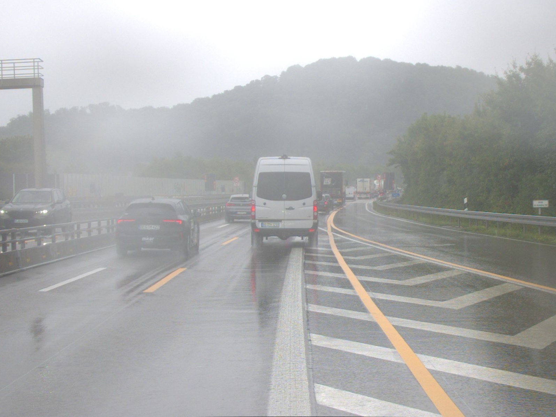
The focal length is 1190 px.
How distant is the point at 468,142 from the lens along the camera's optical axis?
7534cm

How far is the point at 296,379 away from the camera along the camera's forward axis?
392 inches

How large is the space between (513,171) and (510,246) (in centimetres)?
1761

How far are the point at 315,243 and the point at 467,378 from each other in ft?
77.7

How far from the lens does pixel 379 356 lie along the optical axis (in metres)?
11.5

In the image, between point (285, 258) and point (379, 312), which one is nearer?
point (379, 312)

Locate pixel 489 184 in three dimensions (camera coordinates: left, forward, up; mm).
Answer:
(-12052, 67738, 1391)

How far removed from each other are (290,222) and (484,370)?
76.3 feet

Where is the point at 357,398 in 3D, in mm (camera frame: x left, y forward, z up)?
(-592, 8894, -1407)

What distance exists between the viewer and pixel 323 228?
1325 inches

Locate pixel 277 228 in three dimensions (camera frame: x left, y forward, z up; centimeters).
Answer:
(1, 3385, -56)

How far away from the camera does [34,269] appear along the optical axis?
23651 mm

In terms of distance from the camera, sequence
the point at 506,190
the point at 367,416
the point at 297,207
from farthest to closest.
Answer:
the point at 506,190
the point at 297,207
the point at 367,416

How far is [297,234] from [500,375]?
2343 cm

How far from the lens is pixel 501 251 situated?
41.4m

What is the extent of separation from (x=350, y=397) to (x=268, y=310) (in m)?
24.7

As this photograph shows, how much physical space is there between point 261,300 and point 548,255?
12228mm

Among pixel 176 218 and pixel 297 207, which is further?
pixel 297 207

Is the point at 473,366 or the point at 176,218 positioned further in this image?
the point at 176,218

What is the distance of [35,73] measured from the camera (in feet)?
210

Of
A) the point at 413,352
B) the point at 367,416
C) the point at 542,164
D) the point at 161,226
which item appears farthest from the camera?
the point at 542,164

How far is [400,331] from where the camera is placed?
43.7ft

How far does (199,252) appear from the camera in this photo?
97.6ft
